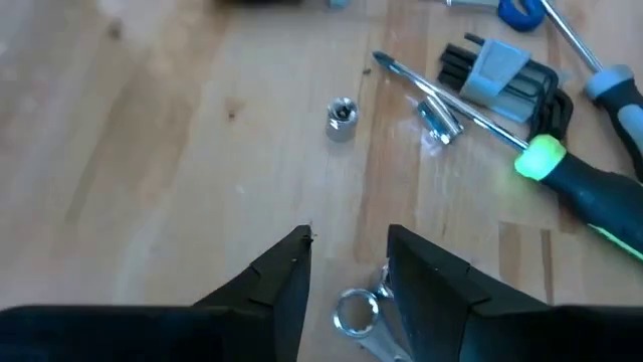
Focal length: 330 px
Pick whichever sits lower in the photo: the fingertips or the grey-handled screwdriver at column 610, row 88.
the fingertips

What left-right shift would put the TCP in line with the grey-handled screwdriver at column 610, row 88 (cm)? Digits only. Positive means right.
15.5

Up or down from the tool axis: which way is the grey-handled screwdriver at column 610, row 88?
up

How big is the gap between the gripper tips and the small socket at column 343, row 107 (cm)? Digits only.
10.2

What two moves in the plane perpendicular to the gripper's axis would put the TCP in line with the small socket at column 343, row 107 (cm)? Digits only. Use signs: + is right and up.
0.1, 3.3

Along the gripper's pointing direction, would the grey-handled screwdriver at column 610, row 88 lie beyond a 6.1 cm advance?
yep

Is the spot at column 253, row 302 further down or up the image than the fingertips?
down

